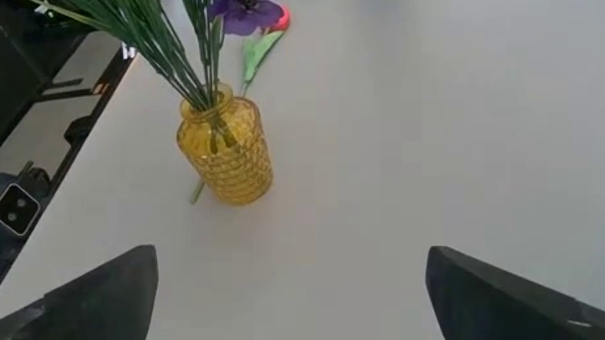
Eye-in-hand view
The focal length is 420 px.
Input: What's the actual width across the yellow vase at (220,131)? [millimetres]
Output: 65 millimetres.
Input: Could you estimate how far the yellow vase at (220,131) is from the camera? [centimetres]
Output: 33.6 centimetres.
